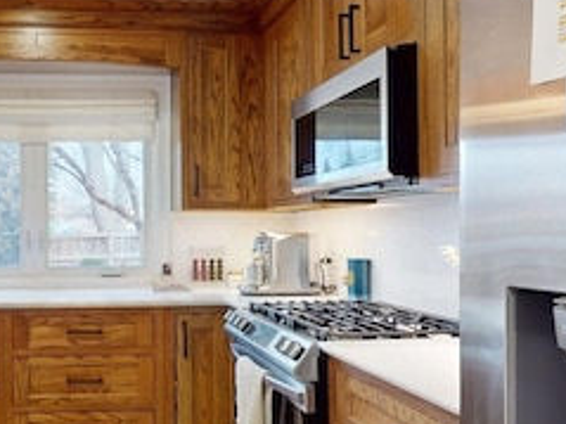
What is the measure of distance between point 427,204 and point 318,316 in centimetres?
59

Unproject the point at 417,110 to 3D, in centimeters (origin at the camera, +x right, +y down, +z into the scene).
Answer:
(35, -28, 195)

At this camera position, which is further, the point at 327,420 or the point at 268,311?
the point at 268,311

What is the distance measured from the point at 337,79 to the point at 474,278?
1567 mm

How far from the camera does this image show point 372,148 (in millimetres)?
2016

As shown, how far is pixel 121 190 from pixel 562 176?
3003 mm

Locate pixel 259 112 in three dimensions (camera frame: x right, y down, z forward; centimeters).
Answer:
(-15, -50, 327)

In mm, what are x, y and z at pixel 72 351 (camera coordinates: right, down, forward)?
(-959, 644, 2700)

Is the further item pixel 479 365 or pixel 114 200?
pixel 114 200

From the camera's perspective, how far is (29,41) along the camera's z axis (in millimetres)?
2860

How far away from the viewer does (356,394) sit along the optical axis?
1.70 metres

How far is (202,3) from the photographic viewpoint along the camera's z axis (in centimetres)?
311

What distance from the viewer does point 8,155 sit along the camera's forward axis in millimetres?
3219

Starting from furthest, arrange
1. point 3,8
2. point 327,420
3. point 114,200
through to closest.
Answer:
1. point 114,200
2. point 3,8
3. point 327,420

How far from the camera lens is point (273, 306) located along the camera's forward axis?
2450mm

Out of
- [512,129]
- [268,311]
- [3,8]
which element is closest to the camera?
[512,129]

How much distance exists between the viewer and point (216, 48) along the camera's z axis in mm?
3209

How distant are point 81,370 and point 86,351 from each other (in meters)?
0.09

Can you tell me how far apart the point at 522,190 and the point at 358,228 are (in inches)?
85.9

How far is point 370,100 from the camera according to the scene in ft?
6.74

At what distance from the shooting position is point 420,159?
195 centimetres

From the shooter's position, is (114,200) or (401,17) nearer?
(401,17)

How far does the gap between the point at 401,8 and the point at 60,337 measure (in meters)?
1.88
